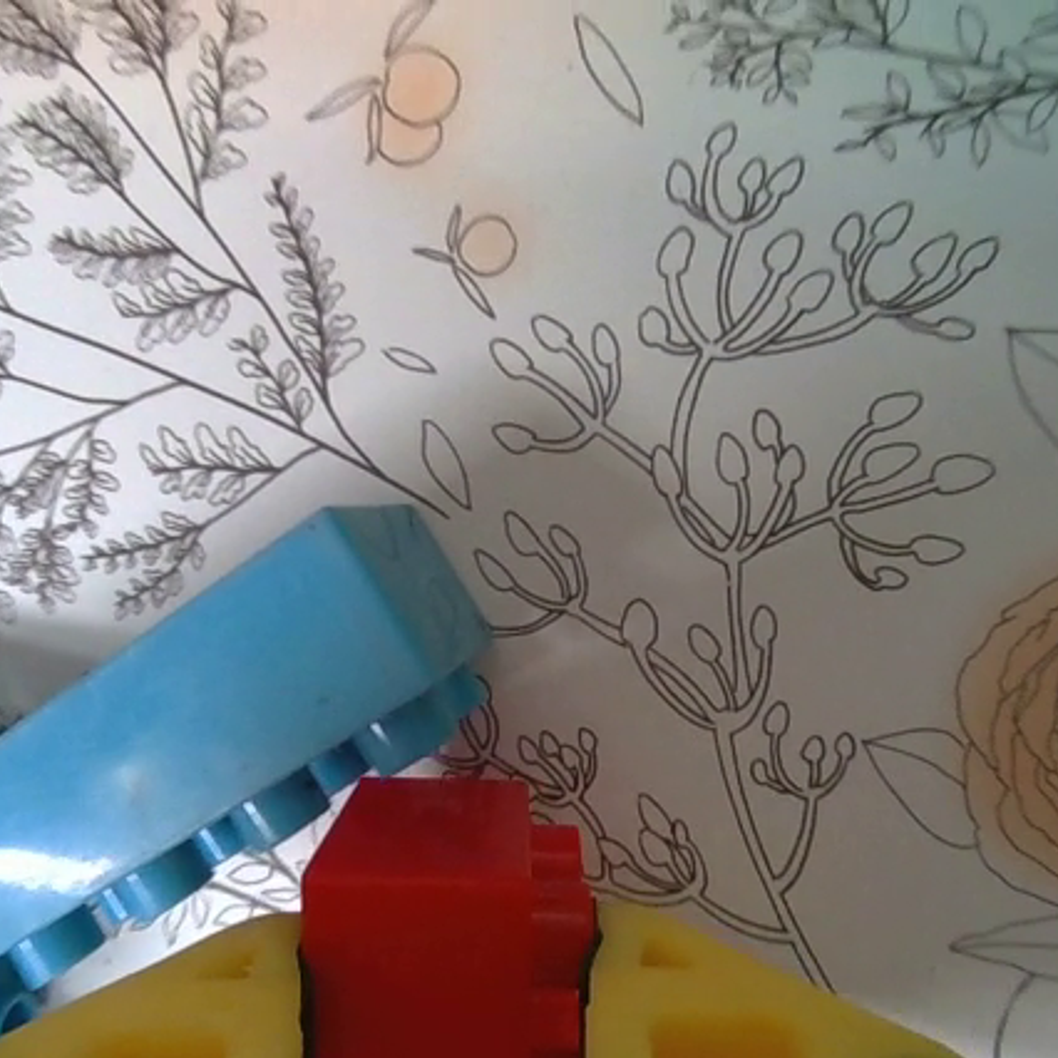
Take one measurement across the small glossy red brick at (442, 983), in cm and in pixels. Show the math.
True size ≈ 2.3 cm
Edge pixels: (304, 983), (584, 983)
Size in pixels = 584 - 304 = 280 px
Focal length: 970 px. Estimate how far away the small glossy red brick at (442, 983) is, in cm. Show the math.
Distance from the camera = focal length · true size / size in pixels = 970 · 2.3 / 280 = 8.0 cm
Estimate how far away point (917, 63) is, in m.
0.101
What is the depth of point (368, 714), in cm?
8.9
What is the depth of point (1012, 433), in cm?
10.2
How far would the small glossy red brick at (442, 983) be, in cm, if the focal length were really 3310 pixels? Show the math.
Distance from the camera = focal length · true size / size in pixels = 3310 · 2.3 / 280 = 27.2 cm
